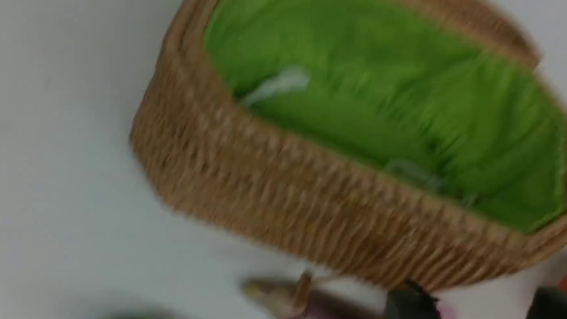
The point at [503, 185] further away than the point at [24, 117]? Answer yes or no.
Yes
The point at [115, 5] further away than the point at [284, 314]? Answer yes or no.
Yes
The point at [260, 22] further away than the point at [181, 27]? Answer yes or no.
Yes
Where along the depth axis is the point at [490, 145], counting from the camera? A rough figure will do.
436 mm
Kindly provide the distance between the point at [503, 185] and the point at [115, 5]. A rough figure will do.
309 mm
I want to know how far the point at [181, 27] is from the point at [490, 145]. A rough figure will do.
251 mm
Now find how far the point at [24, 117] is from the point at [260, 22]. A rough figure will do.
164 mm
